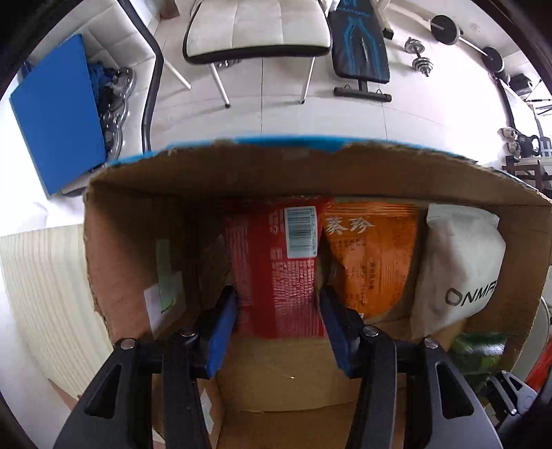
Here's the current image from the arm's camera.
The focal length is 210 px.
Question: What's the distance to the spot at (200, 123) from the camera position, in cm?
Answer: roughly 82.1cm

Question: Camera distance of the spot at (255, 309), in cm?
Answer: roughly 13.3cm

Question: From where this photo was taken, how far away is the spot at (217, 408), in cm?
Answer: roughly 16.7cm

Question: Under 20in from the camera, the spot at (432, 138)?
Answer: no

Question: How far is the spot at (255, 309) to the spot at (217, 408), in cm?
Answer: roughly 15.5cm

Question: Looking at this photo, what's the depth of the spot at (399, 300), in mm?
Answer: roughly 153mm

